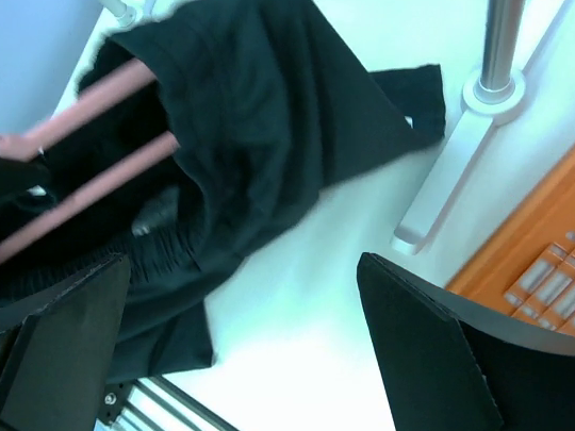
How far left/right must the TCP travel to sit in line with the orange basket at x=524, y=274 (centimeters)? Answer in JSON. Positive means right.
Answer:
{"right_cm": 25.6}
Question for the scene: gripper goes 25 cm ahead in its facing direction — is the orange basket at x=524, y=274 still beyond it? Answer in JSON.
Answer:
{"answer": false}
